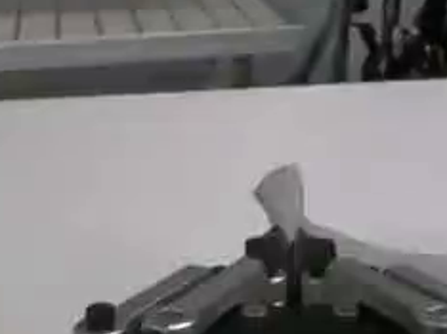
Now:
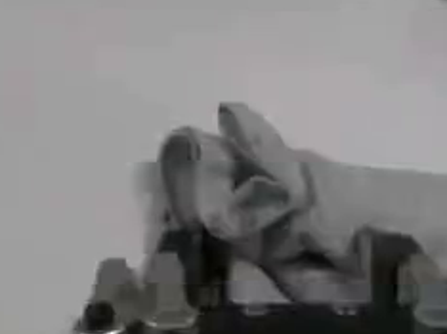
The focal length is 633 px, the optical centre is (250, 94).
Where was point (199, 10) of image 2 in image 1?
[138, 227]
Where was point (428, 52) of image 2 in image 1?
[393, 185]
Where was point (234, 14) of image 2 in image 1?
[177, 217]
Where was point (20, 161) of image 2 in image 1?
out of view
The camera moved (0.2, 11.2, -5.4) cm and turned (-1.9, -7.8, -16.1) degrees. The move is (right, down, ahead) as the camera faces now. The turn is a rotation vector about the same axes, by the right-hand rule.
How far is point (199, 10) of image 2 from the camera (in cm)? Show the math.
Same point in image 1: (138, 227)
Lens distortion: small
With the camera's turn undone = (138, 227) rotated by (1.9, 7.8, 16.1) degrees = (196, 180)
Disparity in y = 180 - 10 = 170 px
Pixels from centre = 180 - 94 = 86 px
Depth = (focal length * move down - pixels from centre * move ahead) / disparity = (633 * 11.2 - 86 * (-5.4)) / 170 = (7089.6 - (-464.4)) / 170 = 7554 / 170 = 44.4 cm
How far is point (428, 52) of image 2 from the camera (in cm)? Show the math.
Same point in image 1: (393, 185)
Lens distortion: small
With the camera's turn undone = (393, 185) rotated by (1.9, 7.8, 16.1) degrees = (455, 216)
Disparity in y = 216 - 52 = 164 px
Pixels from centre = 216 - 94 = 122 px
Depth = (focal length * move down - pixels from centre * move ahead) / disparity = (633 * 11.2 - 122 * (-5.4)) / 164 = (7089.6 - (-658.8)) / 164 = 7748.4 / 164 = 47.2 cm
